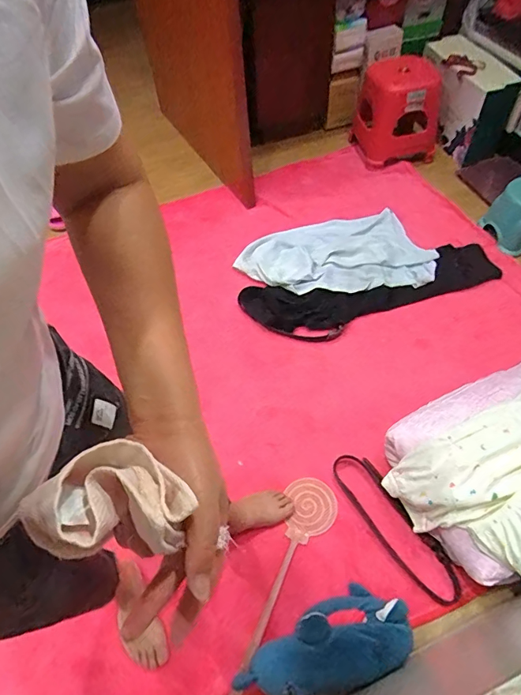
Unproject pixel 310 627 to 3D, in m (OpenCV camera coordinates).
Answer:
(0.094, 0.526, 0.838)

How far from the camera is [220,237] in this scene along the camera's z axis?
177.7cm

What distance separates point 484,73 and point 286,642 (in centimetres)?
208.9

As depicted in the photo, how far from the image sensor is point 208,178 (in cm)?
201.9

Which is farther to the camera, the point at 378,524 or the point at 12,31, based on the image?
the point at 378,524

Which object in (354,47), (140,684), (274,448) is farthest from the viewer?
(354,47)

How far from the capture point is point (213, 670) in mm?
980

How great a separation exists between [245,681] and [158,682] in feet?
0.87

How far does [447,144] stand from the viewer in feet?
6.62

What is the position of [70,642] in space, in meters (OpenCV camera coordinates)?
(-0.441, 0.685, 1.037)

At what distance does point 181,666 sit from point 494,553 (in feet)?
2.38

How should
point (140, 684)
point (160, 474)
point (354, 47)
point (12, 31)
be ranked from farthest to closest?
point (354, 47) > point (140, 684) > point (160, 474) > point (12, 31)

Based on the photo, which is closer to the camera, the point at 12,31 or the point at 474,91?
the point at 12,31

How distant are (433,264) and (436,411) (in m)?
0.72

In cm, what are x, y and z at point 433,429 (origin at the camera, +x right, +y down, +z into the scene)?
(41.8, 19.7, 107.5)

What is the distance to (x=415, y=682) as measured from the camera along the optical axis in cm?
83.9

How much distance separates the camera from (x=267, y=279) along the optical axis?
1.63 meters

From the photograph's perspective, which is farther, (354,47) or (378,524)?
(354,47)

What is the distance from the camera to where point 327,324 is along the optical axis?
1.50m

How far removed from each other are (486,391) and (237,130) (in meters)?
1.24

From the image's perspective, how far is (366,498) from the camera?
3.880 feet

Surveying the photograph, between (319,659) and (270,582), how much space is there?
316mm

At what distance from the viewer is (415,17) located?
2.07 meters
